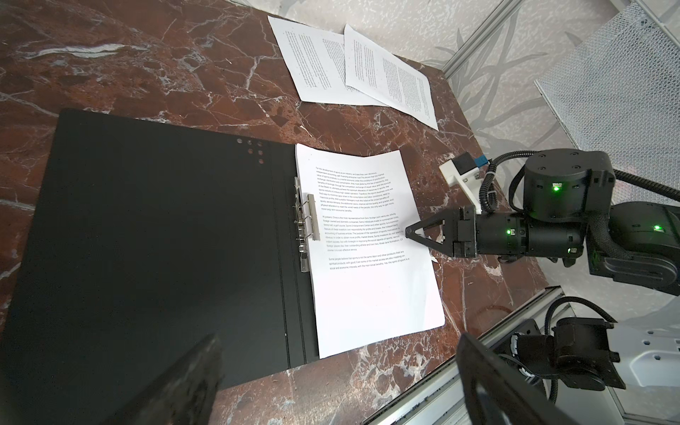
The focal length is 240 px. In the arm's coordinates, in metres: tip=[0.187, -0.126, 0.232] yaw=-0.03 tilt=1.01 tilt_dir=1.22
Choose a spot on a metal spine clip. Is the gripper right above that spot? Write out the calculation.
Metal spine clip: at (305, 219)
Going straight down, the gripper lands at: (246, 345)
Gap right in the image ≈ 0.056 m
Gap up in the image ≈ 0.154 m
Image right, in the arm's axes = (cos(yaw), sin(yaw)) = (cos(-0.03), sin(-0.03)) = (1.000, -0.030)
Image up, in the arm's axes = (-sin(yaw), cos(yaw)) = (0.030, 1.000)
Move = gap right × image right + gap up × image up = 0.056 × (1.000, -0.030) + 0.154 × (0.030, 1.000) = (0.061, 0.152) m
Target = tip + move = (0.187, -0.126) + (0.061, 0.152) = (0.248, 0.026) m
Distance to move = √(0.061² + 0.152²) = 0.164 m
Lined up (within 0.02 m)? 0.164 ≥ 0.02, so no
